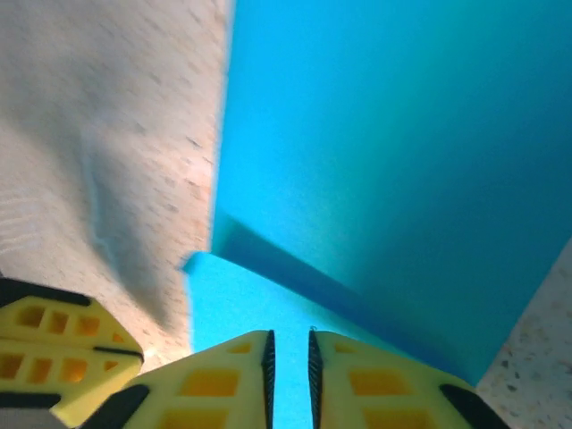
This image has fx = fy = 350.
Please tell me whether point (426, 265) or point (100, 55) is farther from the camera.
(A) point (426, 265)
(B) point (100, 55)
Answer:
B
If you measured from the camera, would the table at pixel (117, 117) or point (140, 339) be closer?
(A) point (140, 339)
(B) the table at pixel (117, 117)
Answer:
B
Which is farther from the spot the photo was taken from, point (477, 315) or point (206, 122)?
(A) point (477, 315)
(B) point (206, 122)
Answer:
B
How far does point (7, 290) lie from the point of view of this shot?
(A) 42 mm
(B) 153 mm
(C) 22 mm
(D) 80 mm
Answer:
B
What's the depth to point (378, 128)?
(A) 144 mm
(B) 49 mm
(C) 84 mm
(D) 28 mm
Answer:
C
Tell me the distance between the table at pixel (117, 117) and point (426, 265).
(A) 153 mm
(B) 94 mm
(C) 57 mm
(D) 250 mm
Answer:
A
